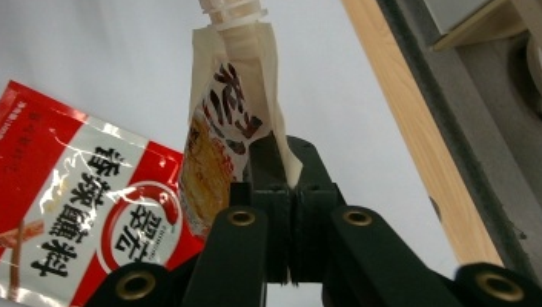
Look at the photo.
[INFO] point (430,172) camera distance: 45 centimetres
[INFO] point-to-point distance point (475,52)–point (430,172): 141 centimetres
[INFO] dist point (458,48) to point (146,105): 160 centimetres
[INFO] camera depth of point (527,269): 127 centimetres
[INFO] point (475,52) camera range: 156 centimetres
